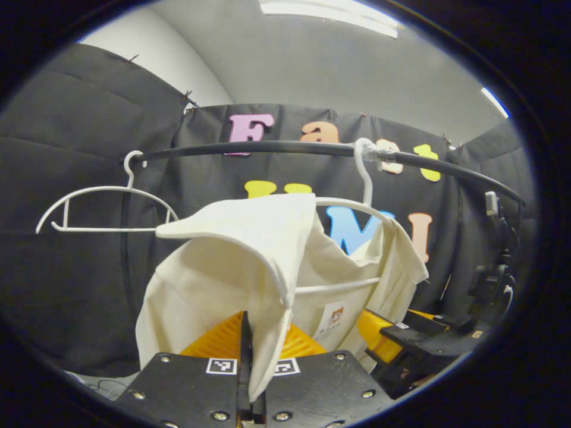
quick q: pixel column 374, row 302 under 40 cm from the cam? Answer yes or no. yes
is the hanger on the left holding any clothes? No, the left hanger is empty.
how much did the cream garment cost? Can't tell the garment's price from the photo.
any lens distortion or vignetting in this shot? Yes, strong fisheye with dark corners
depth of the black rail at pixel column 288, row 146 24.2 cm from the camera.
